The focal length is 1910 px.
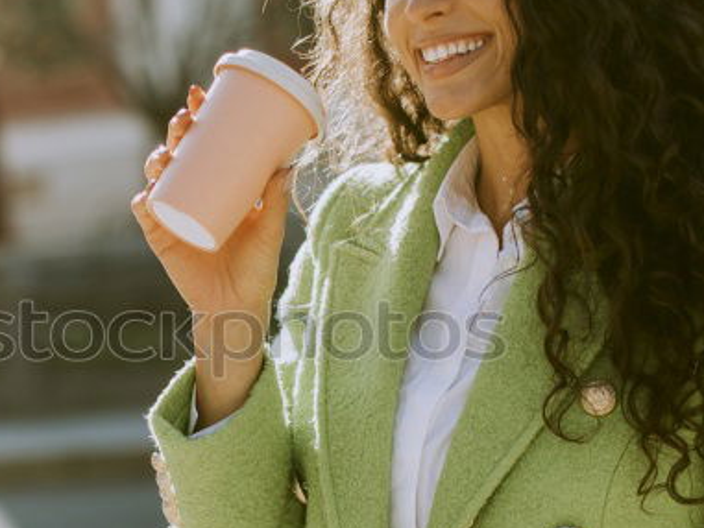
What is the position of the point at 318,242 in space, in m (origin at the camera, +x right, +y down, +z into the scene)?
(-0.04, -0.02, 2.22)

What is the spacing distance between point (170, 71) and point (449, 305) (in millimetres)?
15198

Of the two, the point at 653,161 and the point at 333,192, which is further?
the point at 333,192

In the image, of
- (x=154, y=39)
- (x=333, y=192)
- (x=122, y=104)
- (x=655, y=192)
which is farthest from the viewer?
(x=122, y=104)

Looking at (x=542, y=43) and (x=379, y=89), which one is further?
(x=379, y=89)

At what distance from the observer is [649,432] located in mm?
1827

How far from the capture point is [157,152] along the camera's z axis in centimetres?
202

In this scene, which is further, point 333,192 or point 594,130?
point 333,192

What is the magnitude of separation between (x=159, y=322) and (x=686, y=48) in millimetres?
13186

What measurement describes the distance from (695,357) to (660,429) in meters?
0.08

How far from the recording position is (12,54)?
1991cm

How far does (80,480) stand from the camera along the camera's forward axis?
11.7 metres

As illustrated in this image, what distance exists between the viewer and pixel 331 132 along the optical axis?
8.07 ft

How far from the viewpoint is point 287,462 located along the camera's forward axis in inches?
81.2

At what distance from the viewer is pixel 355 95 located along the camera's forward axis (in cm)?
233

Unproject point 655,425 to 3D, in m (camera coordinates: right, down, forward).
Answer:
(0.28, 0.15, 1.82)

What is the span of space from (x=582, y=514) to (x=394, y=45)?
1.77 feet

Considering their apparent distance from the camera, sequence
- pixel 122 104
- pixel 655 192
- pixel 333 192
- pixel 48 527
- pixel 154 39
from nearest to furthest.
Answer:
pixel 655 192
pixel 333 192
pixel 48 527
pixel 154 39
pixel 122 104

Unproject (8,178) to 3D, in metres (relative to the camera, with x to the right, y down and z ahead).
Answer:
(-4.45, -1.12, 24.57)

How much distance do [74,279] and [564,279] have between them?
45.5 feet

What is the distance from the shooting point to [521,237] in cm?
197

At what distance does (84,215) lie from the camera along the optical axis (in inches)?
962

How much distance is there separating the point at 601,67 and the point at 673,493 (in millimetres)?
415
